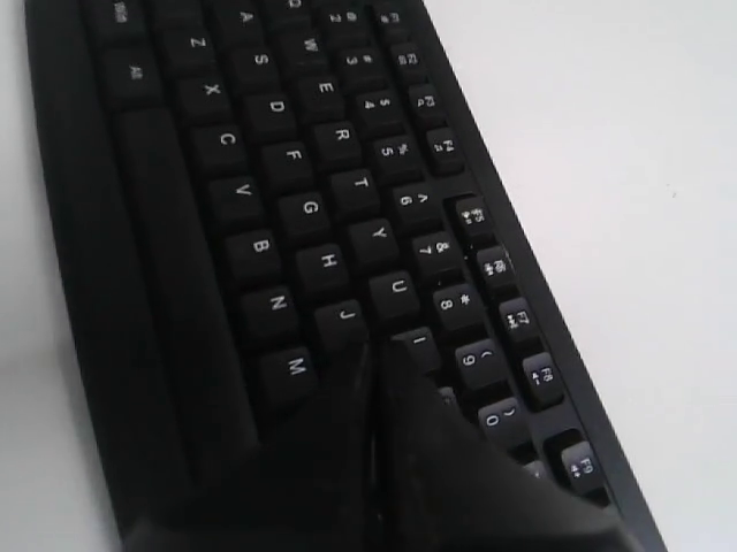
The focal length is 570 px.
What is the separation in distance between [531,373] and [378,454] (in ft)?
0.292

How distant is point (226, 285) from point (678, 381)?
0.179 meters

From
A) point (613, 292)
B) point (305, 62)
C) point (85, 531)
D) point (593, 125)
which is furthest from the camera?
point (593, 125)

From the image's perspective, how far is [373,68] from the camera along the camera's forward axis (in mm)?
209

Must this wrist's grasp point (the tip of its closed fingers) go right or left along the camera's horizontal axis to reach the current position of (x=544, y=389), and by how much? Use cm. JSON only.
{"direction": "right", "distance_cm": 5.4}

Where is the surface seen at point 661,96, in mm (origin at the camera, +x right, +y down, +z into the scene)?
(145, -77, 283)

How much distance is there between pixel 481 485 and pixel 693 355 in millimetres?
206

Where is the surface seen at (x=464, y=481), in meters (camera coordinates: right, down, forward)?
(0.011, 0.026, 0.065)

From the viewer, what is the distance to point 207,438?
0.150 meters

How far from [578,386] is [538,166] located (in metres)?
0.099

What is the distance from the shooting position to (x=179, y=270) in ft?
0.538

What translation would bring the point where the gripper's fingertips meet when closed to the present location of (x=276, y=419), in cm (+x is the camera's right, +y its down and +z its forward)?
(-2.6, 1.2, 3.6)

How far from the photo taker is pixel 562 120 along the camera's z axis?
0.842 ft

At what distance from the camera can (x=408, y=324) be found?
0.177m

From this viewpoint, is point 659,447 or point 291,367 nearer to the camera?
point 291,367

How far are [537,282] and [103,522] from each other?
149mm

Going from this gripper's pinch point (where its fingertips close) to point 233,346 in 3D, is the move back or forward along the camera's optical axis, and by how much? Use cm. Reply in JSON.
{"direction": "forward", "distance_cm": 4.0}

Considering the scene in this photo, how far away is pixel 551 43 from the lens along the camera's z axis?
0.273 meters

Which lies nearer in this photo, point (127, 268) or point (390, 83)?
point (127, 268)

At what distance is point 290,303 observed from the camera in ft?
0.553

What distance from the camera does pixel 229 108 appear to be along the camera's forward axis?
0.186m

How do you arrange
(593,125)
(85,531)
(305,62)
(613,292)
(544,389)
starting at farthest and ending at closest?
1. (593,125)
2. (613,292)
3. (305,62)
4. (544,389)
5. (85,531)

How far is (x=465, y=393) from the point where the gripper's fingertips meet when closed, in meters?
0.061

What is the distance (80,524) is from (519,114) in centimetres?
21.9

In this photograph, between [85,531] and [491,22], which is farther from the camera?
[491,22]

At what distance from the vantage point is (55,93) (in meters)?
0.179

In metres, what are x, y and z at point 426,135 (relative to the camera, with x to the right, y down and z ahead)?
(0.021, -0.042, 0.203)
